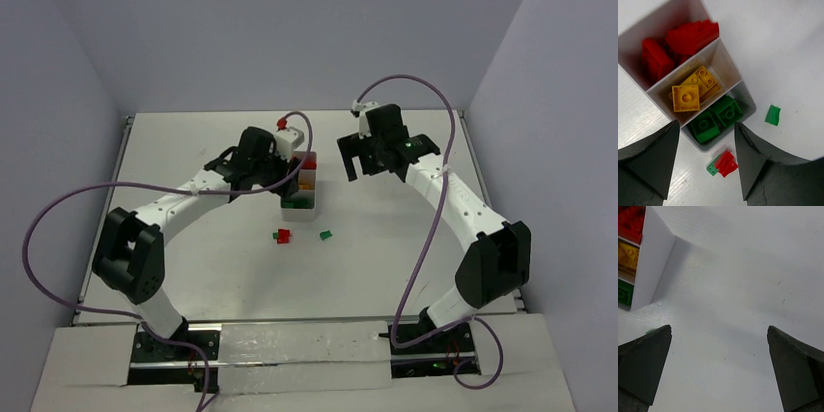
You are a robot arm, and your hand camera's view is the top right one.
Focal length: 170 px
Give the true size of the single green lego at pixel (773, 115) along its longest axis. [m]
0.031 metres
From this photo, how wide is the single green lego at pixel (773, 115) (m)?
0.020 metres
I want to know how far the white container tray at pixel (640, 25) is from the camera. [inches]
5.8 inches
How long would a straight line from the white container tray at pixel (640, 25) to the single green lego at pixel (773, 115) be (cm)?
23.5 centimetres
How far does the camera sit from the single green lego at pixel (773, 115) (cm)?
28.6 centimetres
